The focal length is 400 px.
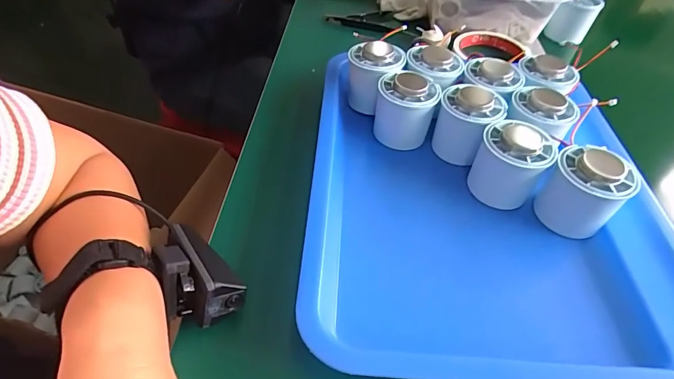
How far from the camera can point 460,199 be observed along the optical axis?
0.371 meters

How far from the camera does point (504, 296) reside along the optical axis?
352 millimetres

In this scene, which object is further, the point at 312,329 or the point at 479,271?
the point at 479,271

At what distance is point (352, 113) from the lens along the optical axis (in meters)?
0.412

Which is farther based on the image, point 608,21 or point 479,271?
point 608,21

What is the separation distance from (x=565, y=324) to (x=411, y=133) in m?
0.203

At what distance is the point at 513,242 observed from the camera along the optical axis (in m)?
0.345

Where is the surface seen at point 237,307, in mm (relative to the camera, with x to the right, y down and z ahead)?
(-61, 73, 245)

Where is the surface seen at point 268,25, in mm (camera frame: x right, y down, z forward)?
(-120, -287, 694)

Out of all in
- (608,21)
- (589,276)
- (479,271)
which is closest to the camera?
(589,276)

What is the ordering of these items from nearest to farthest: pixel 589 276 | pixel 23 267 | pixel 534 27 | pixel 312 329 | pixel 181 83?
pixel 312 329, pixel 589 276, pixel 534 27, pixel 181 83, pixel 23 267

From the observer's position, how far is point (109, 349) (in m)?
0.167

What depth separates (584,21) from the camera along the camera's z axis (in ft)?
1.705

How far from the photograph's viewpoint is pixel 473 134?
0.329m

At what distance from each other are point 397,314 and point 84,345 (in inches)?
11.43

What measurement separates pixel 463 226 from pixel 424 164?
0.229ft

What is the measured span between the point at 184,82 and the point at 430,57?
0.516m

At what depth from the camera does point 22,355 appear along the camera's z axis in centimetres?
39.7

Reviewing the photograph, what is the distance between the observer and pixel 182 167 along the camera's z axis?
2.623ft

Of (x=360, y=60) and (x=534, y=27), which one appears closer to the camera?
(x=360, y=60)

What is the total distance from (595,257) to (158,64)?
0.732m

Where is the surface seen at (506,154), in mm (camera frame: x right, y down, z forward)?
(127, -26, 296)

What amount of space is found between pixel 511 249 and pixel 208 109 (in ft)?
2.097
